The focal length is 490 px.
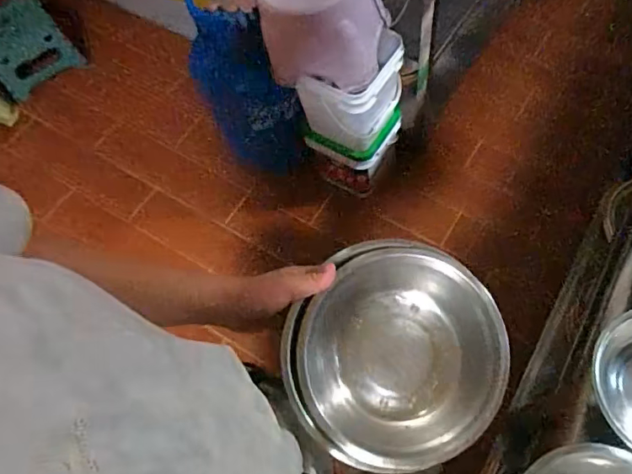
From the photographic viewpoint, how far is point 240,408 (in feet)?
1.341

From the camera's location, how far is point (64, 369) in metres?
0.256

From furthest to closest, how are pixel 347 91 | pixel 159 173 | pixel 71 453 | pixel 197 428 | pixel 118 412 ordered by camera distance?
pixel 159 173
pixel 347 91
pixel 197 428
pixel 118 412
pixel 71 453

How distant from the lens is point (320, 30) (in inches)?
46.74

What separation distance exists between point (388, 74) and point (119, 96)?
0.793m

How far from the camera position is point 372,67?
3.982 ft

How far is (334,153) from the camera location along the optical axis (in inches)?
60.41

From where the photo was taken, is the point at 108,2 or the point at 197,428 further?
the point at 108,2

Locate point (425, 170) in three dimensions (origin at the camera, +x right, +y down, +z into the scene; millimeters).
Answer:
(381, -231, 1668)

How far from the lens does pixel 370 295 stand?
0.625 metres

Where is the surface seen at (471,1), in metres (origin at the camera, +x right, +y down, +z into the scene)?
(0.466, -0.706, 1.415)

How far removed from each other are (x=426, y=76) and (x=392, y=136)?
0.222 metres

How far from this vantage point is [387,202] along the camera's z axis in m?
1.737

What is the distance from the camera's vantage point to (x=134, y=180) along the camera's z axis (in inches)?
66.47

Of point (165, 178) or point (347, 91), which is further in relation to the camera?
point (165, 178)

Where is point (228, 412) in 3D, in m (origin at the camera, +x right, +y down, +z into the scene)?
(-0.063, 0.132, 0.389)

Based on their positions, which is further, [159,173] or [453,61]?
[159,173]

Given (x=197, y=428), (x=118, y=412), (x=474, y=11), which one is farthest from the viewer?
(x=474, y=11)

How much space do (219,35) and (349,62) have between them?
1.187 ft

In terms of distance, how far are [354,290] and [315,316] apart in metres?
0.054

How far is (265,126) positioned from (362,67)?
46.8 cm

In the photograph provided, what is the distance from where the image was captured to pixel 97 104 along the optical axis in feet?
5.117

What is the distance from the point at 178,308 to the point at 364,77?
2.835 ft
